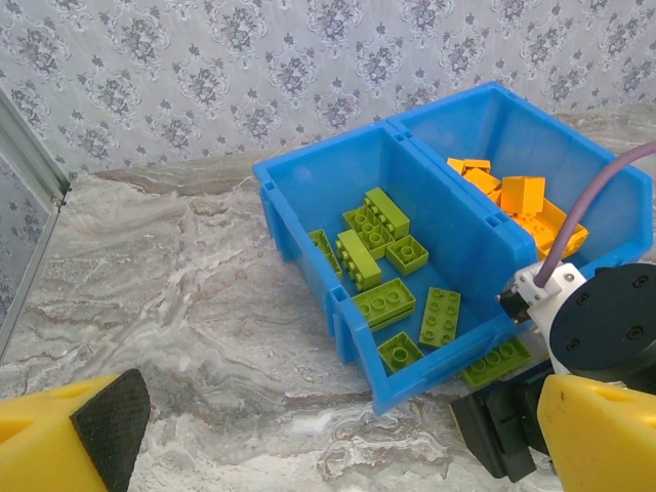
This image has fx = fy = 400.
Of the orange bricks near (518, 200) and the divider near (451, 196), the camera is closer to the divider.
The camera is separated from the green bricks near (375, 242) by 43cm.
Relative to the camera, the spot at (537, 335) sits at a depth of 38cm.
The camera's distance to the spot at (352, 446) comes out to 33cm.
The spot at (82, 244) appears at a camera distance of 49cm.
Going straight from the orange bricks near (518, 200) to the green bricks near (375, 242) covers 17cm.
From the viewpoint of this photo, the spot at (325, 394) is 36cm away.
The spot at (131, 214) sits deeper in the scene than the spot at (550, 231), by 8cm.
